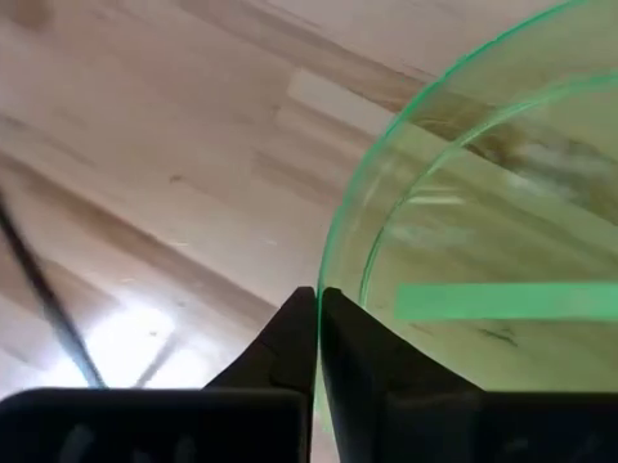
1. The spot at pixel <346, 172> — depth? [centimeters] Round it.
15 cm
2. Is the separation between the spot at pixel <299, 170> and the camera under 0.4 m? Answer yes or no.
Yes
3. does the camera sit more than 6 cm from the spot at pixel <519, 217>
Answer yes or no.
Yes
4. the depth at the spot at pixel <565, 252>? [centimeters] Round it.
14 cm
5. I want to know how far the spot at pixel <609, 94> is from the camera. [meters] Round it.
0.12 m
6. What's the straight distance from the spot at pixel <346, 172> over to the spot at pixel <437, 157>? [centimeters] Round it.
3 cm
